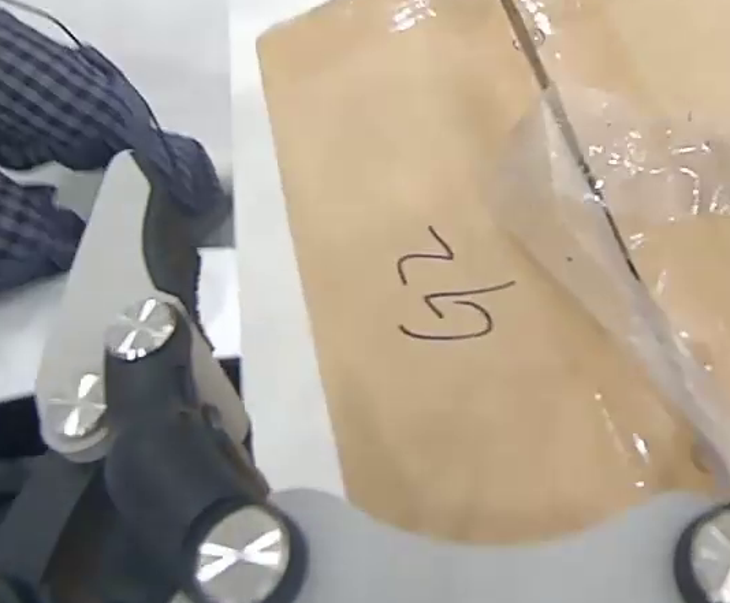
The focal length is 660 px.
Checking the surface at (x=417, y=420) against the surface at (x=125, y=148), the one with less depth is the surface at (x=417, y=420).
As far as I can tell, the surface at (x=480, y=285) is 25.0 cm from the camera.
Seen from the camera, of the surface at (x=423, y=450) and the surface at (x=134, y=33) the further one is the surface at (x=134, y=33).
